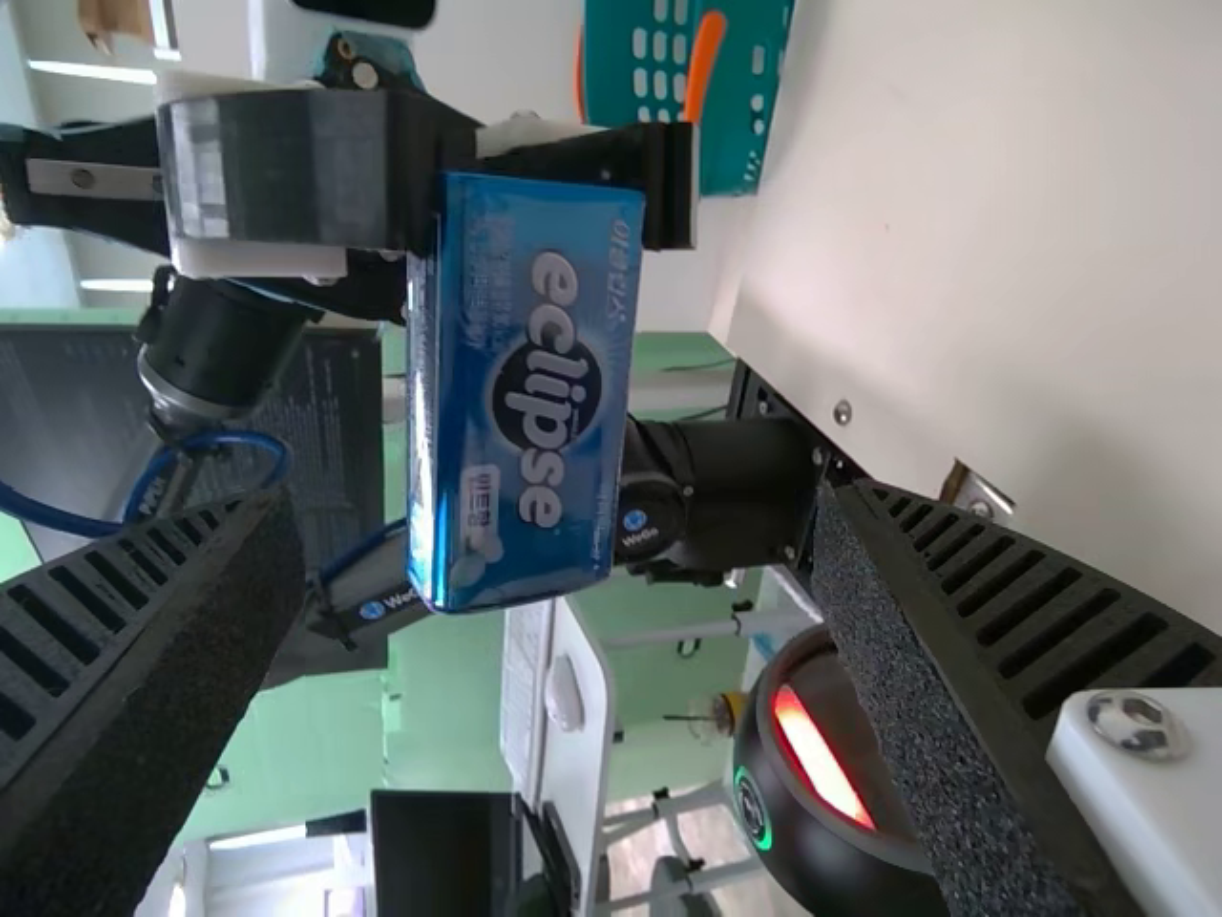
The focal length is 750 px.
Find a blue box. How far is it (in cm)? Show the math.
Pixel: (524, 300)
Edge pixels: (493, 605), (532, 181)
Span in the image = sqrt((532 - 493)^2 + (605 - 181)^2) = 426 px
Actual span: about 7.5 cm
Distance from the camera = focal length * actual span / span in the image = 750 * 7.5 / 426 = 13.2 cm
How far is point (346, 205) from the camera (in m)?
0.115
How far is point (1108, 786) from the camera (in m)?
0.056
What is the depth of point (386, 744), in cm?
159.2
